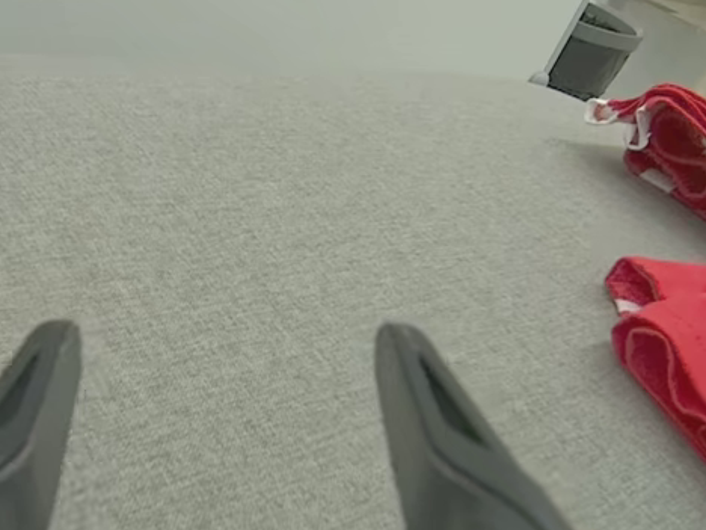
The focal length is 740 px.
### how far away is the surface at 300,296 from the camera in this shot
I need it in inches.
8.9 inches.

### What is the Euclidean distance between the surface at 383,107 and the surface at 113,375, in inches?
Somewhere around 10.9 inches.

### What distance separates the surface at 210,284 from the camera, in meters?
About 0.213 meters.

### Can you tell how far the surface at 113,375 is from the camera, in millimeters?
171 millimeters or so.

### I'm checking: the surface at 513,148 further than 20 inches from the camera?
nope

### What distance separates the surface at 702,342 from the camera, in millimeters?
266 millimeters or so.

